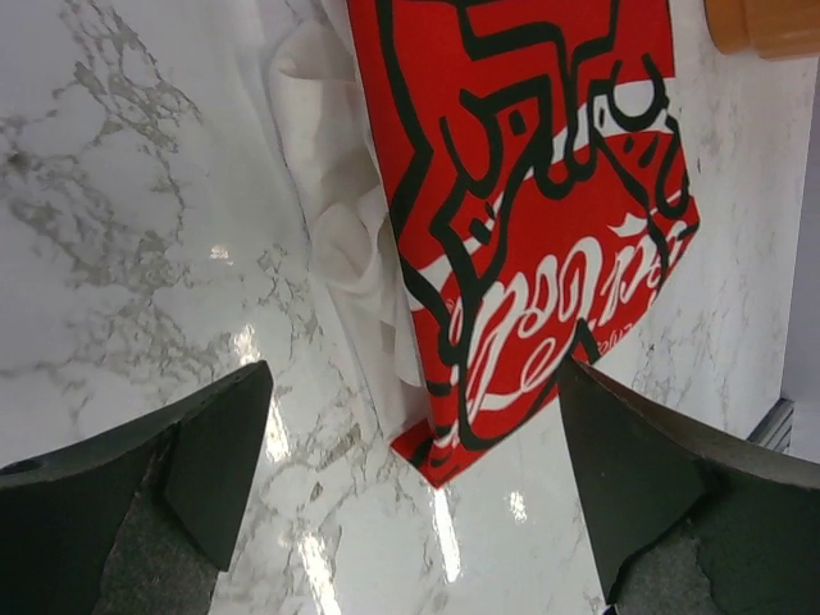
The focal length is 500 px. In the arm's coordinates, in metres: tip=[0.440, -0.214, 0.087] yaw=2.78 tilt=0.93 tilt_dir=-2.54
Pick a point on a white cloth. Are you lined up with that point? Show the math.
White cloth: pixel (317, 96)
Going straight down, the gripper lands at: (309, 333)
Gap right in the picture ≈ 0.002 m
Gap up in the picture ≈ 0.091 m
Picture right, in the arm's axes = (cos(yaw), sin(yaw)) = (cos(2.78), sin(2.78)) = (-0.935, 0.354)
Picture up, in the arm's axes = (-sin(yaw), cos(yaw)) = (-0.354, -0.935)
Move = gap right × picture right + gap up × picture up = 0.002 × (-0.935, 0.354) + 0.091 × (-0.354, -0.935) = (-0.034, -0.084) m
Goal = tip + move = (0.440, -0.214) + (-0.034, -0.084) = (0.406, -0.298) m
Distance to move = √((-0.034)² + (-0.084)²) = 0.091 m
Lined up (within 0.02 m)? 0.091 ≥ 0.02, so no
